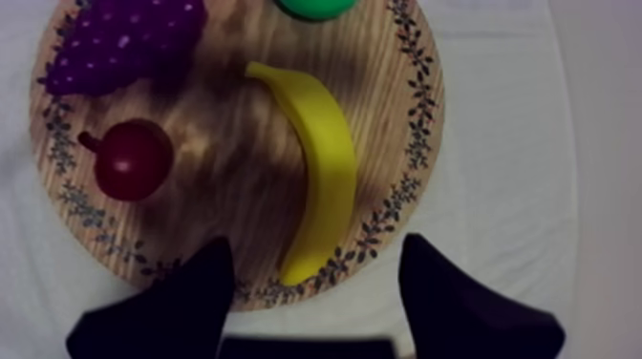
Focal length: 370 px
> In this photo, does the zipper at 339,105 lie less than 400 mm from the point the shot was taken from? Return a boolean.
The camera can't see the zipper from here.
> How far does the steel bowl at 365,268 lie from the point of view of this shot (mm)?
There isn't a steel bowl in this view.
> So how far away from us is the banana at 322,167 in this picture (mm)?
224 mm
> i need the depth for the point at 374,238
(Unit: mm)
265 mm
> How far is the board at 229,124 from the point at 91,28 (mm)?
111 mm
